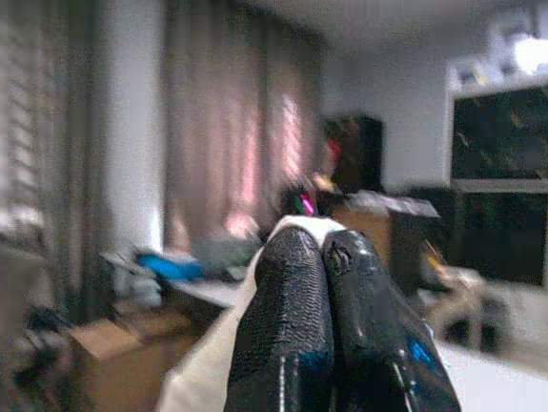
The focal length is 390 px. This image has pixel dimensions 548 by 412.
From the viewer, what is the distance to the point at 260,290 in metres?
0.071

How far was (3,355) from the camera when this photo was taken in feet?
3.143

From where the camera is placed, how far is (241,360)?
0.203 ft

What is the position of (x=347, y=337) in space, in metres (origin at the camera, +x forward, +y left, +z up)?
(0.063, -0.012, -0.022)

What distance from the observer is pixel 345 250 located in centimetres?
8.2

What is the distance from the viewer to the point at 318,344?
6.0cm

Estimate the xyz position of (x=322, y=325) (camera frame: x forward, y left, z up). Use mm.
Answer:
(62, -8, -19)

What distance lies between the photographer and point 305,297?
2.58 inches

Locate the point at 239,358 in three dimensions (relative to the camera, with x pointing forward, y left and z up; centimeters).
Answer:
(6.2, 0.5, -2.5)

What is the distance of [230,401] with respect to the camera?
61mm

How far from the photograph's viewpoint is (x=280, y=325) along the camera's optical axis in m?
0.061

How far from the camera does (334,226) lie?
0.099m
